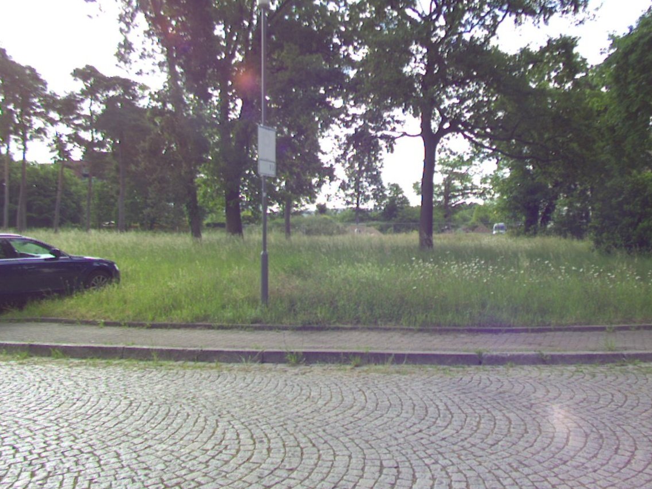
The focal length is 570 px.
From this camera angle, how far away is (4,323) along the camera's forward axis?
9.57 metres

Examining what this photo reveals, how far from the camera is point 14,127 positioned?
197 feet

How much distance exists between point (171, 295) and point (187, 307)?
1.85ft

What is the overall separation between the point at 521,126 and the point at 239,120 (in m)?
21.9

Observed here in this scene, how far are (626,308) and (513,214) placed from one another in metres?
42.2

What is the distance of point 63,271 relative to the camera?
37.1 ft

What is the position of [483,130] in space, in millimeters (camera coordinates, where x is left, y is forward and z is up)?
(-7026, 24990, 4933)

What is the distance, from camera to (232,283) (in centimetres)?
997

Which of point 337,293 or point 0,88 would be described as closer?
point 337,293

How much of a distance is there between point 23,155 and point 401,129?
55368 mm

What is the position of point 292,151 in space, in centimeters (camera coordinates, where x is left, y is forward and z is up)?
(217, 3690, 586)

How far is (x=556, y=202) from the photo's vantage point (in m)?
47.2

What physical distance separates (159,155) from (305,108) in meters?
10.9

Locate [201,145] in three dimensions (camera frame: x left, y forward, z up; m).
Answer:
(7.00, 32.46, 5.42)

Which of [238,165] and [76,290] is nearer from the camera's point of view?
[76,290]

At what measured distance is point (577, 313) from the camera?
334 inches

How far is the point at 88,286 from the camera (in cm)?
1181

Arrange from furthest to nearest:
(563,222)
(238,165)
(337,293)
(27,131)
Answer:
(27,131), (563,222), (238,165), (337,293)

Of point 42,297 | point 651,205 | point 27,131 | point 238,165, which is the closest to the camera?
point 42,297

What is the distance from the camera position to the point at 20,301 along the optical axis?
10.5 meters

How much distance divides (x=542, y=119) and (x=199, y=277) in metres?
13.4

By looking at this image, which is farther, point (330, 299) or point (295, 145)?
point (295, 145)

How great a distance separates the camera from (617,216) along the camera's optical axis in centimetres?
2523
